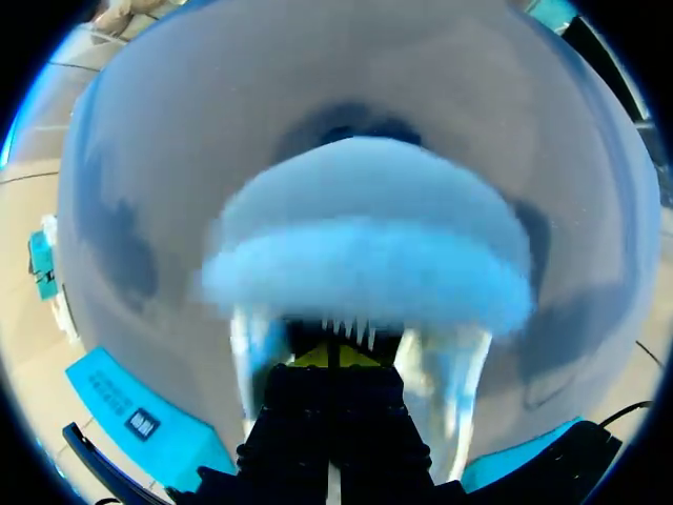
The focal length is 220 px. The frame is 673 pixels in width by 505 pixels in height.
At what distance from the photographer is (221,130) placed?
5.10 inches

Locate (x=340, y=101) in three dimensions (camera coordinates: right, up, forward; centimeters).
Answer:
(0.4, 10.0, 11.7)

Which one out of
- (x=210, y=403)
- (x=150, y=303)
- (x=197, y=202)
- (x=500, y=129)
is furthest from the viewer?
(x=210, y=403)

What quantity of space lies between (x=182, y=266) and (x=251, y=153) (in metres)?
0.11

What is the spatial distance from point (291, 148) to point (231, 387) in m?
0.23

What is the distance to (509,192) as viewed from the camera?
114mm

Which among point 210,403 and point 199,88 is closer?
point 199,88

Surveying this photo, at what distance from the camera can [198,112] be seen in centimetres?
12.8

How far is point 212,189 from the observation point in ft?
0.46

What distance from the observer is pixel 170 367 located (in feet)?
0.65

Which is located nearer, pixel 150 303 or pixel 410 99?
pixel 410 99

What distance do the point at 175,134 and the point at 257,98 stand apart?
8.5 centimetres

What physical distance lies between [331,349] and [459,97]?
0.572ft

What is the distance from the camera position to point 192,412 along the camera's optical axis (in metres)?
0.22

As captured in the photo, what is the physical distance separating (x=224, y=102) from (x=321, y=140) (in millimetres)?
89

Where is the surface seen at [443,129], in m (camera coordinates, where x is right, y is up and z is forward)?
(0.069, 0.082, 0.113)

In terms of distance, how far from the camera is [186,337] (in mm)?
177

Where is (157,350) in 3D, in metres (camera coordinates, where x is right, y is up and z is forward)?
(-0.224, -0.117, 0.196)

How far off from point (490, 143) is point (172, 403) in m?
0.49

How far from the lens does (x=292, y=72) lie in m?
0.11

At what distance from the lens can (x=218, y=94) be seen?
0.403ft

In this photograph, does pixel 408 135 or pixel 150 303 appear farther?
pixel 150 303

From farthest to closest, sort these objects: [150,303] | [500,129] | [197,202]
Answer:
[150,303] → [197,202] → [500,129]
